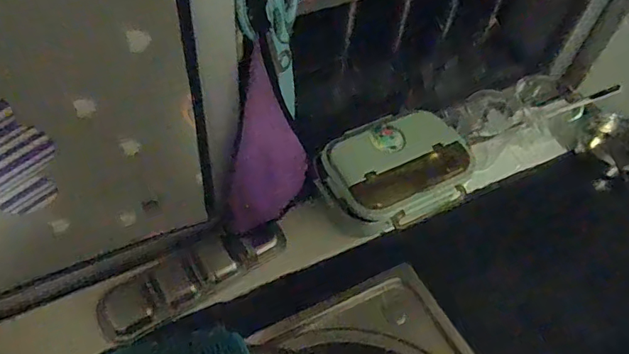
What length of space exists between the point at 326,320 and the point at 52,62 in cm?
45.3

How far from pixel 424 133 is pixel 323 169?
169 millimetres

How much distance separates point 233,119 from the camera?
0.54 meters

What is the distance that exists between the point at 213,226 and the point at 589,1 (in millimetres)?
742

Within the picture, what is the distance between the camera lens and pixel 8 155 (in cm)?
44.2

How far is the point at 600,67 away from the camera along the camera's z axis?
2.958 ft

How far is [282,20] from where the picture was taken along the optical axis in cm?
48.9

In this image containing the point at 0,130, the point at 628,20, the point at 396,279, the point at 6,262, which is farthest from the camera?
the point at 628,20

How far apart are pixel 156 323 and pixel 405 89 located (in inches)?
21.64

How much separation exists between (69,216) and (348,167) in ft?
1.22

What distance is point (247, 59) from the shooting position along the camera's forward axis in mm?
486

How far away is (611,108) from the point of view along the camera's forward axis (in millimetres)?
919

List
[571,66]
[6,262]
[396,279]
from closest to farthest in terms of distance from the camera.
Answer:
[6,262], [396,279], [571,66]

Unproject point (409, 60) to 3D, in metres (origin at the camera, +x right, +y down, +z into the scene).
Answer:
(0.165, -0.205, 0.854)

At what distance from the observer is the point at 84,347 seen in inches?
32.47

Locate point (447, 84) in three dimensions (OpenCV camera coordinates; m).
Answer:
(0.243, -0.172, 0.900)

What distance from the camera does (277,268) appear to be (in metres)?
0.69

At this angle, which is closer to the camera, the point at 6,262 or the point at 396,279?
the point at 6,262

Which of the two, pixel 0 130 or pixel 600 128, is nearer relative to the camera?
pixel 0 130

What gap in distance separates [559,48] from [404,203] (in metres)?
0.50

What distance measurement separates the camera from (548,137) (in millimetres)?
878

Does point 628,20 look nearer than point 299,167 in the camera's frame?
No

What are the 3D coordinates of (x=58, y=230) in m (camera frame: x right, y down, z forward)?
(-0.300, 0.064, 0.544)
